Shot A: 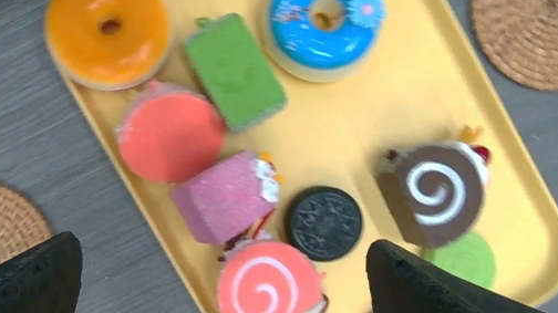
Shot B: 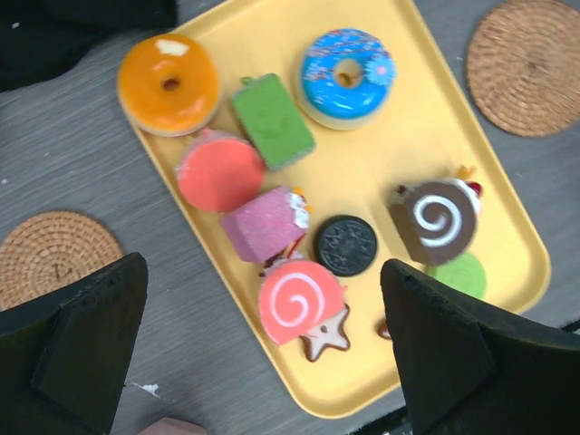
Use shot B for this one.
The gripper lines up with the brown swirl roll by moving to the right.
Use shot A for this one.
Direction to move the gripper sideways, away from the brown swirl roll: left.
